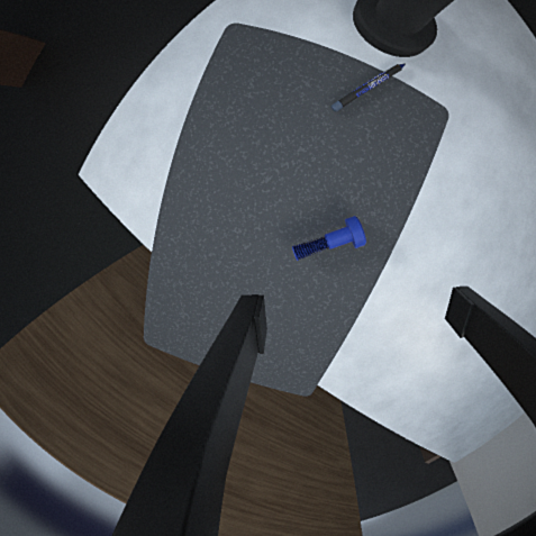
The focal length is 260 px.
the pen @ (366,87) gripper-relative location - Right 3.2 cm, up 15.2 cm and forward 14.0 cm
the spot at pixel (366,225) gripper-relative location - Right 3.8 cm, up 1.0 cm and forward 14.4 cm
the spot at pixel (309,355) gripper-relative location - Left 1.9 cm, down 15.9 cm and forward 13.9 cm
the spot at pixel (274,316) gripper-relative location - Left 6.1 cm, down 9.8 cm and forward 14.1 cm
